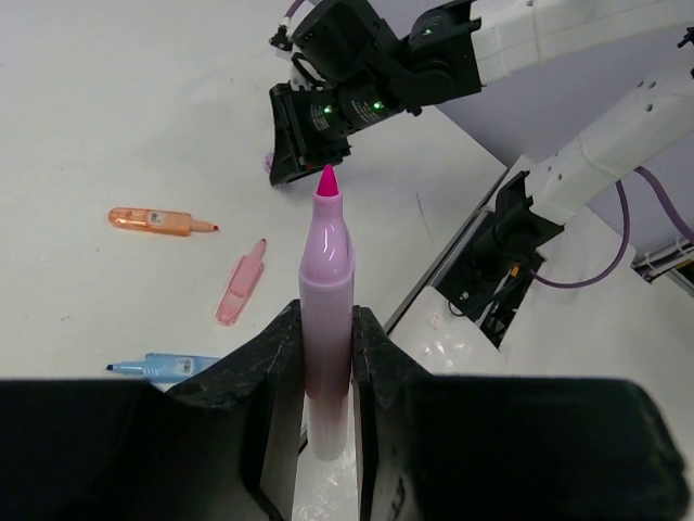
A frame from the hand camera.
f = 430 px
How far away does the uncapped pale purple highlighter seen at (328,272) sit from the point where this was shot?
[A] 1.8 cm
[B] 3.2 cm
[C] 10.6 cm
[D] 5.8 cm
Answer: C
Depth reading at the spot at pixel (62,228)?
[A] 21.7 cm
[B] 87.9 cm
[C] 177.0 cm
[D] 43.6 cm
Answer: D
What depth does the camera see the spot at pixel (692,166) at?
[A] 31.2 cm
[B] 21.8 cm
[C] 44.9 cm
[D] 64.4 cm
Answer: D
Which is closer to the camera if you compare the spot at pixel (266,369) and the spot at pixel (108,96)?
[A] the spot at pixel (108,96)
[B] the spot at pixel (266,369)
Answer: B
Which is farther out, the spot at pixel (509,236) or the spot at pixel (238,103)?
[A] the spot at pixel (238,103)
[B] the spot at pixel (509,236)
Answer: A
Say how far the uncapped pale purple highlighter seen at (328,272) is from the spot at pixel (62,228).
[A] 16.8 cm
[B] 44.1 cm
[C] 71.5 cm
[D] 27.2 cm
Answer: B
